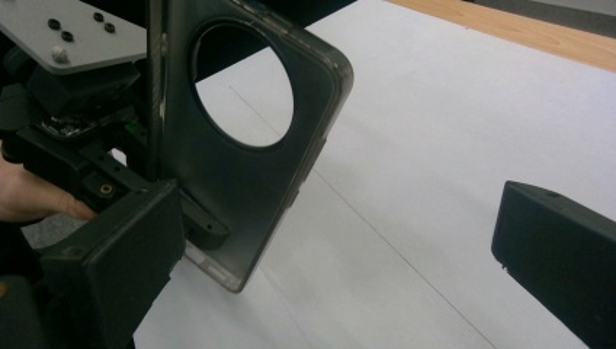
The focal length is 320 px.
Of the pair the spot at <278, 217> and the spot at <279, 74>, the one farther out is the spot at <279, 74>.
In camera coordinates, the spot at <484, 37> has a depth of 40.1cm.
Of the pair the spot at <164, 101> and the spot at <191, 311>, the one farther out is the spot at <191, 311>.
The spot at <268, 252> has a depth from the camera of 26.6cm.
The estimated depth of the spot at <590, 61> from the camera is 36.5cm.
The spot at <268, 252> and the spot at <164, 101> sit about 15.8cm from each other.
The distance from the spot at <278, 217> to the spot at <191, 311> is 14.6cm.
